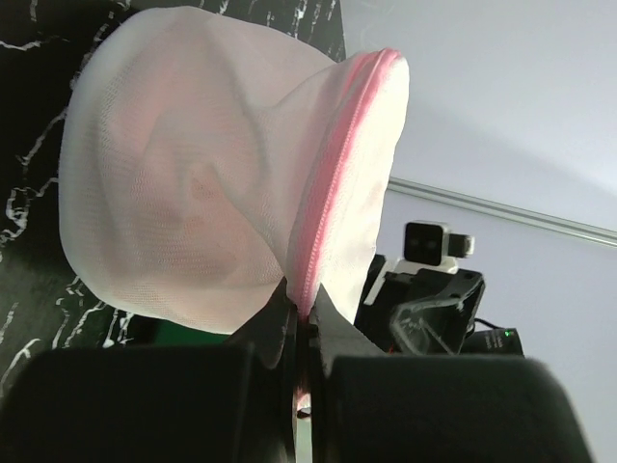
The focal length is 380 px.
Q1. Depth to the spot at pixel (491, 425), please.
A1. 30 mm.

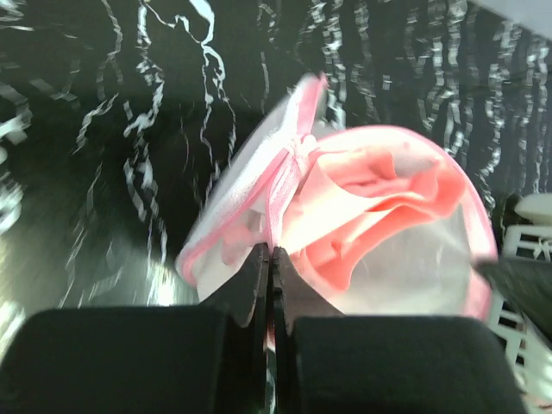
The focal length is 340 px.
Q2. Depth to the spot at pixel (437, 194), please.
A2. 204 mm.

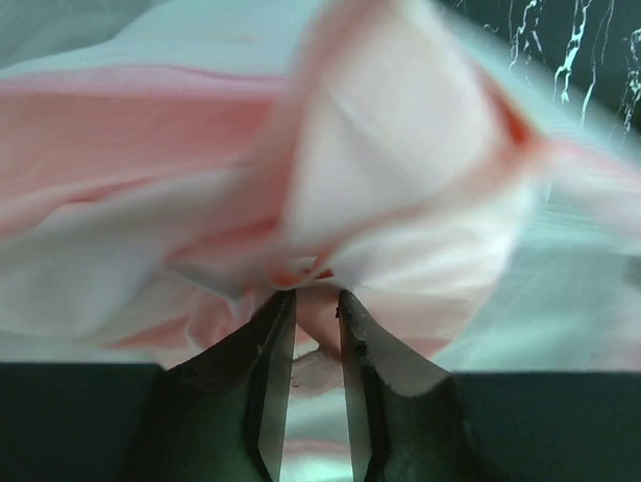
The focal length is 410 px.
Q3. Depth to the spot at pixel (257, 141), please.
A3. 165 mm.

